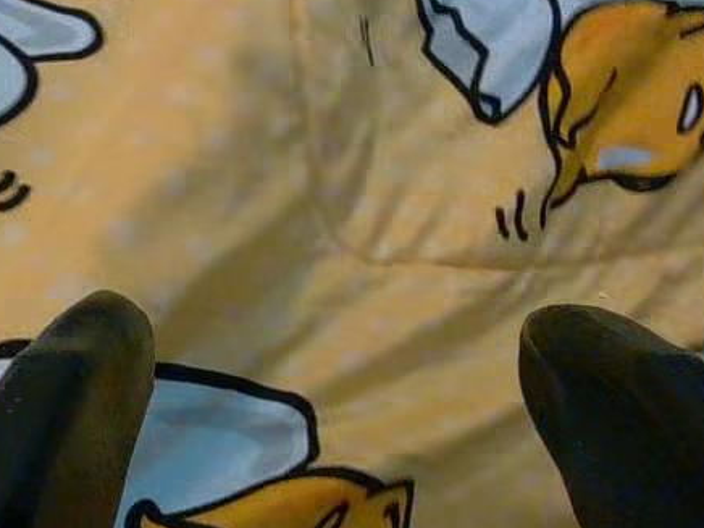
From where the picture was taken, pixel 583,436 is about 8.7 cm away.
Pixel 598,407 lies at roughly 8.3 cm from the camera.
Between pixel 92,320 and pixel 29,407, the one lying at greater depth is pixel 92,320.
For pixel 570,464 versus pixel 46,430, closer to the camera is pixel 46,430.
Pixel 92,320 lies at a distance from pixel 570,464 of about 6.7 cm.
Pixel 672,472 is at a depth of 7.2 cm.
